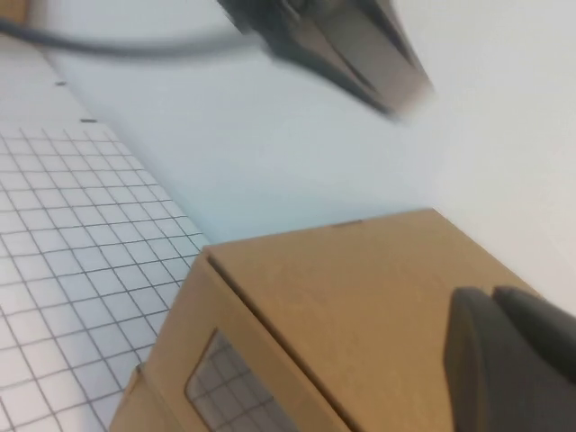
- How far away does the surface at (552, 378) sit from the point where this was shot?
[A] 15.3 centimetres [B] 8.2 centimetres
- B
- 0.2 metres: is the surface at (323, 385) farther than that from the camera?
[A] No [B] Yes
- B
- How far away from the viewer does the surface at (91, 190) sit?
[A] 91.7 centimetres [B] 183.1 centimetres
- A
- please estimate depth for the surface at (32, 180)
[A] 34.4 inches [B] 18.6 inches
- A
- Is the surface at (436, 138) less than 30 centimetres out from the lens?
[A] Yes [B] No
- B
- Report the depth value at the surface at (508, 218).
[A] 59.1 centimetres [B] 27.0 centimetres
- A
